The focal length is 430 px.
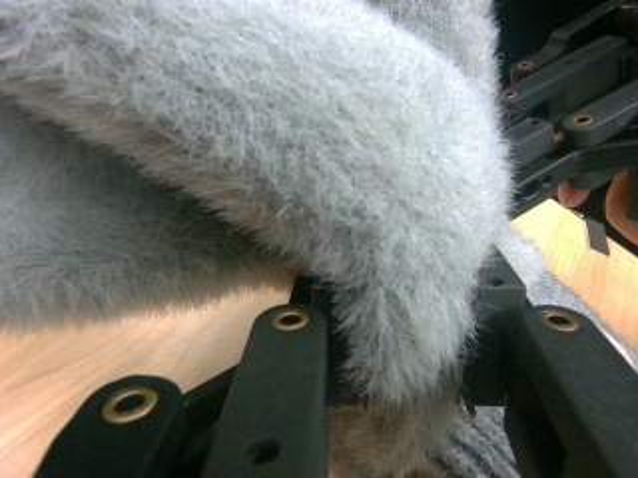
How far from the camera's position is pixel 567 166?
0.377 feet

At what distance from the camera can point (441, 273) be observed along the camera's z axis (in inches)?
2.91

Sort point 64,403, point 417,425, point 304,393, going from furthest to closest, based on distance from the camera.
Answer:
point 64,403
point 417,425
point 304,393

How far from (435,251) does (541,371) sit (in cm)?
2.5

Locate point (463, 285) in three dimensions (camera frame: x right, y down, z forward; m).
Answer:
(0.026, 0.008, 0.076)

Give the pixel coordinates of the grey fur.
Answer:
(236, 150)

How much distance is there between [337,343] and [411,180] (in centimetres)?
3.1

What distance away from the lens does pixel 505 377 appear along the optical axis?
76mm

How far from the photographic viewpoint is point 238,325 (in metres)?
0.262

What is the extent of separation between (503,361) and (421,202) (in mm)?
33

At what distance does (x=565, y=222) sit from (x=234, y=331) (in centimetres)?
34.0

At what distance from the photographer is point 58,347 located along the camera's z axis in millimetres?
231

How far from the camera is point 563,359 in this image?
60 mm

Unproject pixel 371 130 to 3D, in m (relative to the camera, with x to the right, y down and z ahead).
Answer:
(0.009, -0.018, 0.070)

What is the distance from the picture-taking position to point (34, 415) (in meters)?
0.210

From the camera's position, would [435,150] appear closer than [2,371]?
Yes

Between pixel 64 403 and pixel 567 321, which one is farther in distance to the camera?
pixel 64 403

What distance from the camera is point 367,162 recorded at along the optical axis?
0.070 m
